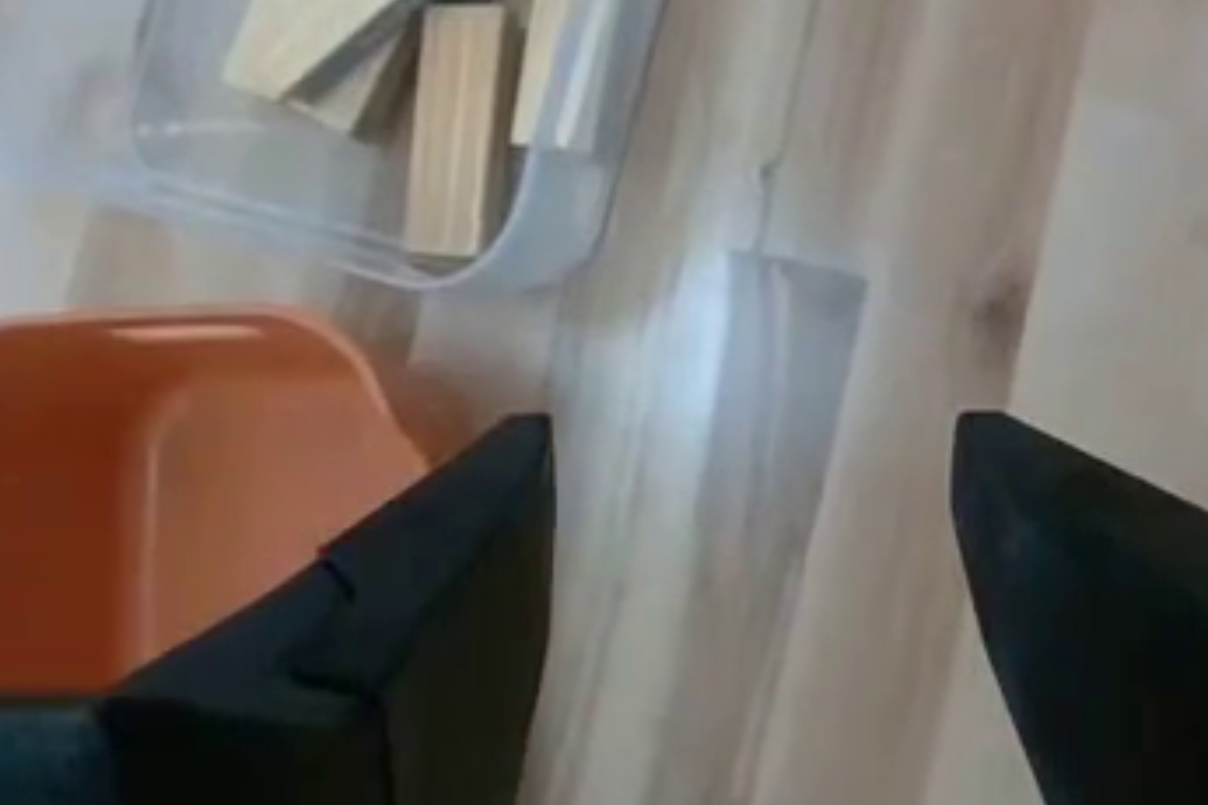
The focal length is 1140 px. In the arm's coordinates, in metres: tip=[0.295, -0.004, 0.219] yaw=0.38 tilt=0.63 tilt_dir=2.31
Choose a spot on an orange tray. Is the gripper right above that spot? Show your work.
Orange tray: pixel (152, 453)
Spot straight below the gripper: (882, 519)
Offset right in the image ≈ -0.231 m
Offset up in the image ≈ 0.023 m
Image right, in the arm's axes = (cos(yaw), sin(yaw)) = (cos(0.38), sin(0.38)) = (0.929, 0.371)
Image up, in the arm's axes = (-sin(yaw), cos(yaw)) = (-0.371, 0.929)
Move = offset right × image right + offset up × image up = -0.231 × (0.929, 0.371) + 0.023 × (-0.371, 0.929) = (-0.223, -0.064) m
Goal = tip + move = (0.295, -0.004) + (-0.223, -0.064) = (0.072, -0.068) m
Length of the move = √((-0.223)² + (-0.064)²) = 0.232 m
Lined up (within 0.02 m)? 0.232 ≥ 0.02, so no
